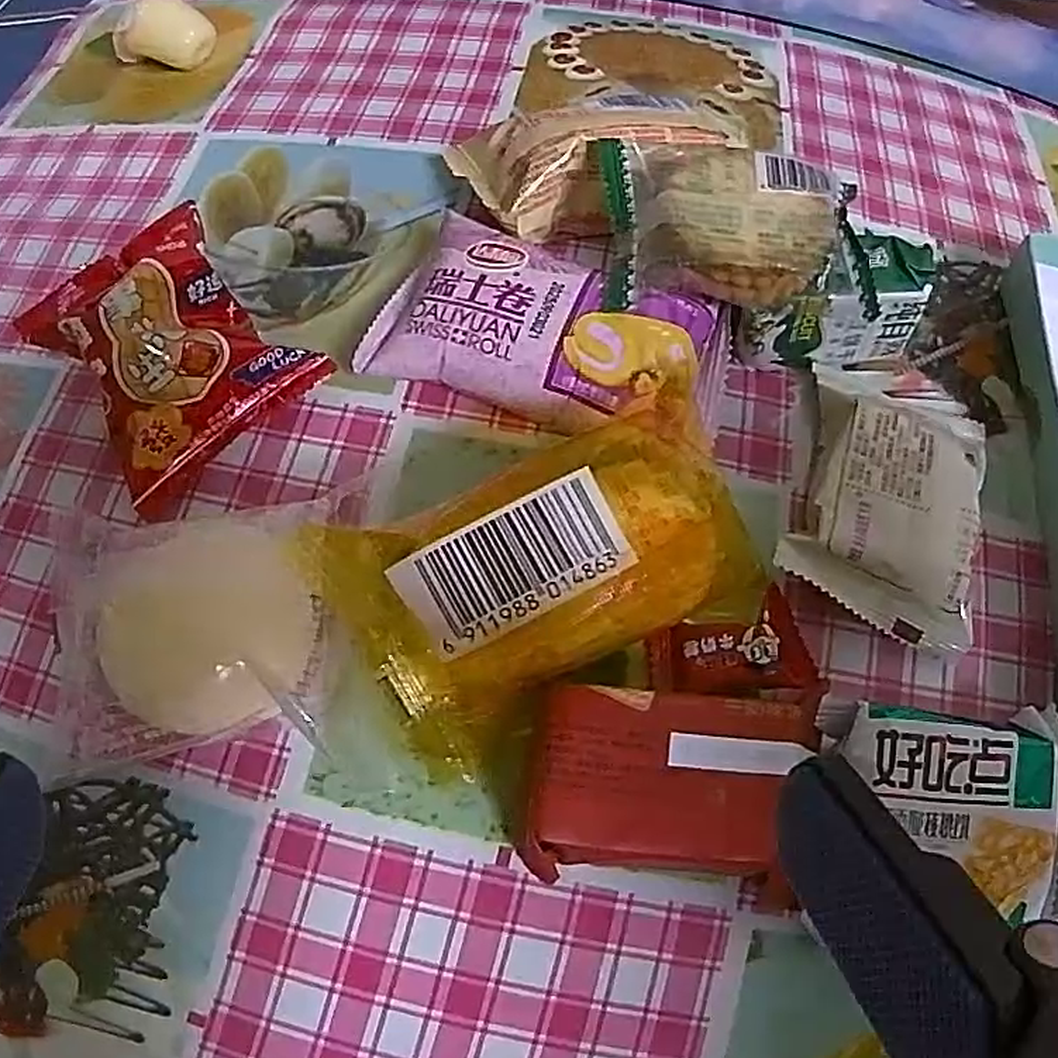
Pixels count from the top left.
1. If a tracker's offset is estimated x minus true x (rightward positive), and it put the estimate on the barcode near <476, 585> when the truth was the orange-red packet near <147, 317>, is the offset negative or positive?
Positive.
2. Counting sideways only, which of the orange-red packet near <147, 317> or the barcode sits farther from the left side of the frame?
The barcode.
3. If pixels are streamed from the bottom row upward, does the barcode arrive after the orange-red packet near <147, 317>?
No.
